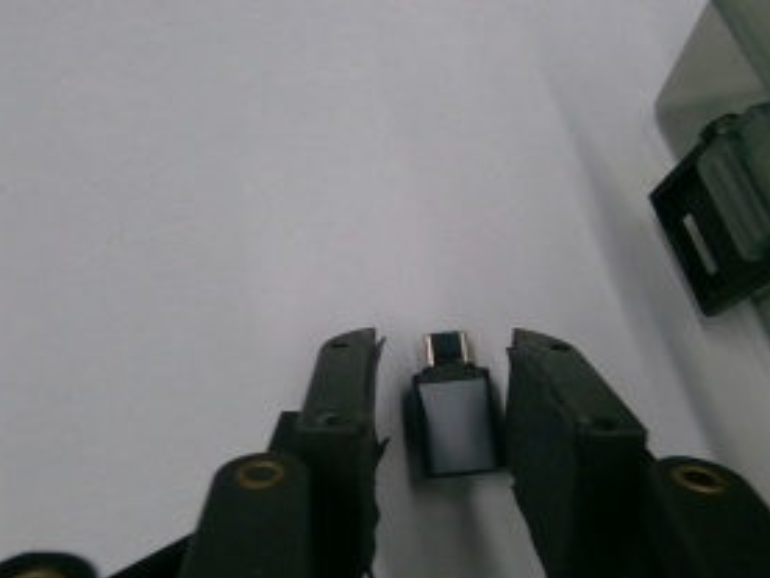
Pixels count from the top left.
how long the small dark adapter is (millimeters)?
It measures roughly 25 millimetres.
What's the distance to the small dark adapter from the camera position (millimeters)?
Estimated at 105 millimetres.
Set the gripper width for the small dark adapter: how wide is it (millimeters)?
About 14 millimetres.
